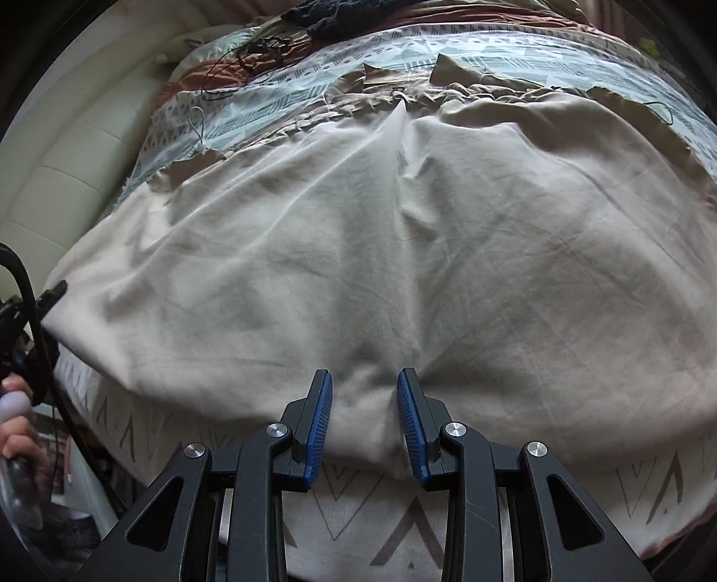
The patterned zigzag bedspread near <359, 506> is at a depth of 103 mm.
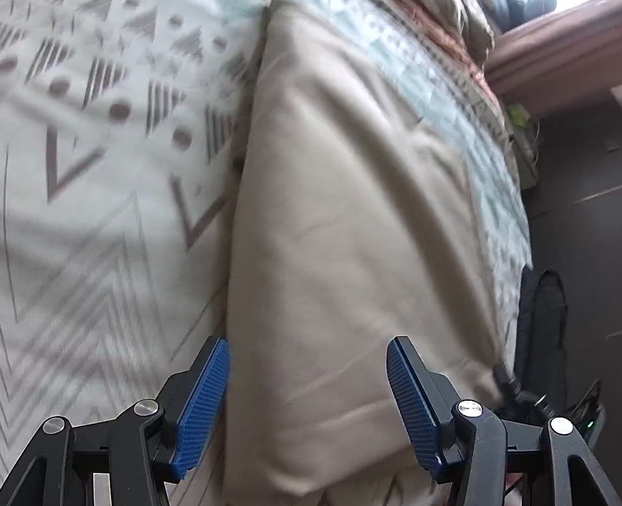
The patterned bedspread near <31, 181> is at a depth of 121 mm.
